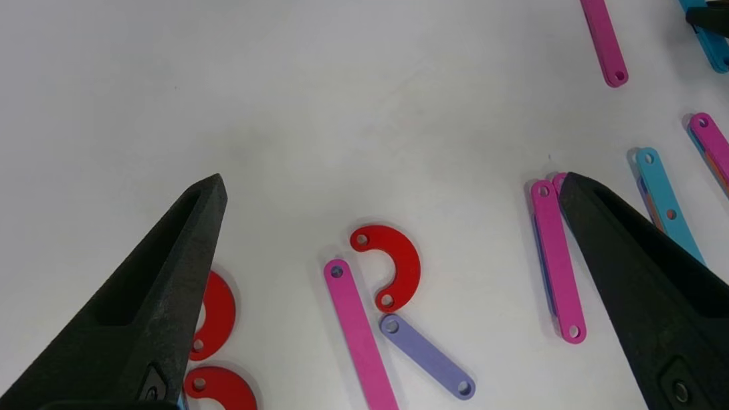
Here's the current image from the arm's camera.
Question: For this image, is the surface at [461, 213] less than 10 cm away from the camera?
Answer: No.

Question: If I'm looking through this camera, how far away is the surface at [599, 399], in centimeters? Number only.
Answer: 33.6

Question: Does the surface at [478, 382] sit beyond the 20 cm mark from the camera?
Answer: Yes.

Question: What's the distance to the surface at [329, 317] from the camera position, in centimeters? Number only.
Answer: 32.6

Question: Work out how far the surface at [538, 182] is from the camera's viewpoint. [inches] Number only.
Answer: 13.9

